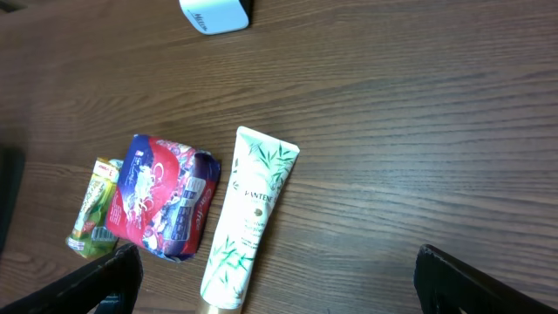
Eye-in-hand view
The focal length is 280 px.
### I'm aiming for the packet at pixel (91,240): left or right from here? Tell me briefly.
Hmm, left.

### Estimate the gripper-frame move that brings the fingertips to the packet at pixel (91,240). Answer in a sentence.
Move 25.0 centimeters to the left, 18.9 centimeters down and 22.3 centimeters forward.

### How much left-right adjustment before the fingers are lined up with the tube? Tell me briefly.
It comes to 1.4 centimeters to the left.

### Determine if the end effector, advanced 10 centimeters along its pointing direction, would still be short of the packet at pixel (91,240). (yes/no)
Yes

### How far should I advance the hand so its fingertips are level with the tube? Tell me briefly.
20.4 centimeters ahead.

